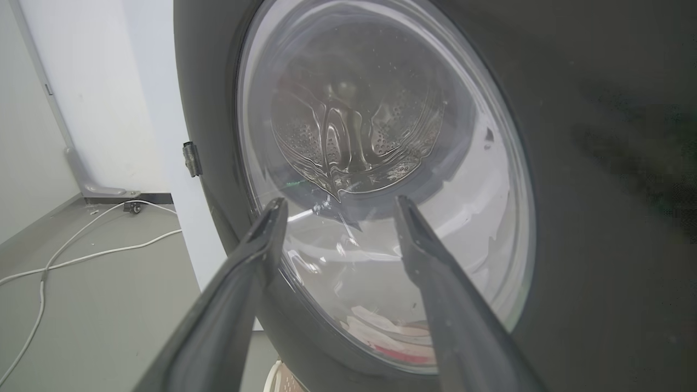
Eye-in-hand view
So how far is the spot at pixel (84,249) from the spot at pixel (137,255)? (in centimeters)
20 cm

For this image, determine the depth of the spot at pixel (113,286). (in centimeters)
74 cm

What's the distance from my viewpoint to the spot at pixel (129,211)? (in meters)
1.04 m

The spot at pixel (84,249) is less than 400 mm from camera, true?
No

